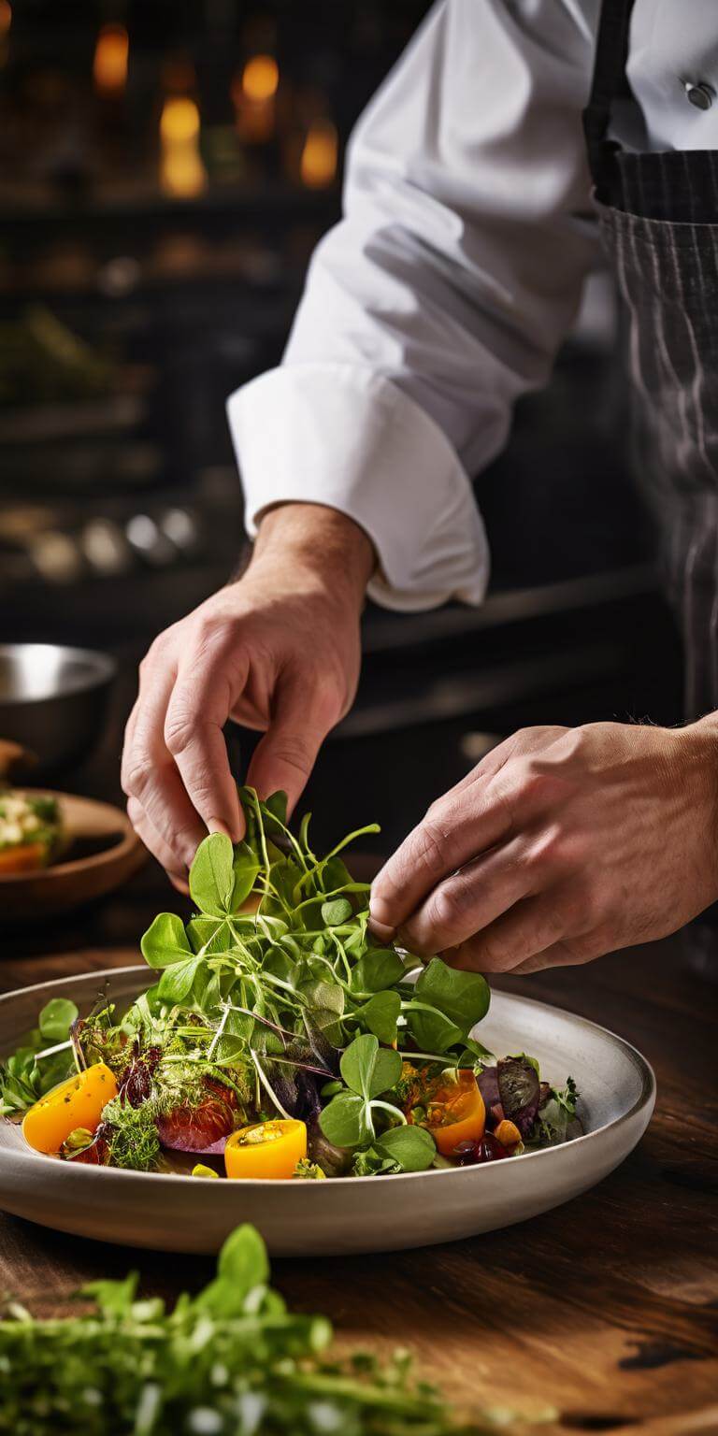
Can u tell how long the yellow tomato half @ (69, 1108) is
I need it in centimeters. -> ~4.3 centimetres
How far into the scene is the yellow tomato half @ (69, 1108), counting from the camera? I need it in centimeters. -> ~97.0 centimetres
